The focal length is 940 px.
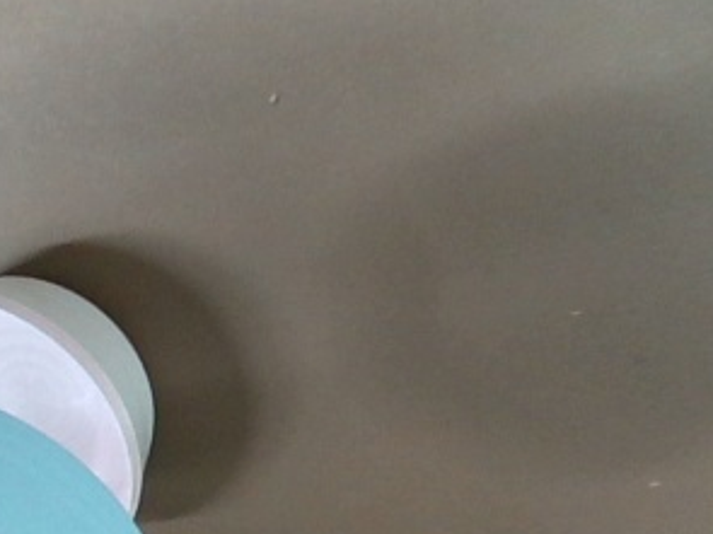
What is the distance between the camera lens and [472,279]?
1.044 ft

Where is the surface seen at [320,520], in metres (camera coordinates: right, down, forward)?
(-0.014, 0.099, 0.357)

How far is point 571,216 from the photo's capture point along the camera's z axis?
1.006ft

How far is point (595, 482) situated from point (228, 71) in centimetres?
18.8

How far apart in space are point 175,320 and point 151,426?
4.0 cm

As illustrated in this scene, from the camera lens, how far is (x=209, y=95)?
313 millimetres

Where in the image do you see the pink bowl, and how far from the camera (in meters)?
(15, 370), 0.323 meters

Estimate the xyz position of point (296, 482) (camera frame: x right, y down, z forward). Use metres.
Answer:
(-0.023, 0.083, 0.354)

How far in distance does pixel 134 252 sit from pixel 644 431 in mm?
186

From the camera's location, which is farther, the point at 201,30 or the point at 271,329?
the point at 271,329

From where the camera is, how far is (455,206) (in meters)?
0.312

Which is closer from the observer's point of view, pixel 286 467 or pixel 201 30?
pixel 201 30

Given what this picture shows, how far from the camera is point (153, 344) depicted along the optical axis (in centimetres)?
34.2

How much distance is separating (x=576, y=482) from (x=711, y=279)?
83 millimetres

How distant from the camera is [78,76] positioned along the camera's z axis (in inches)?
12.46

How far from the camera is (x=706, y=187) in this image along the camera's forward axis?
29.7 cm

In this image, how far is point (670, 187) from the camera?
299 millimetres
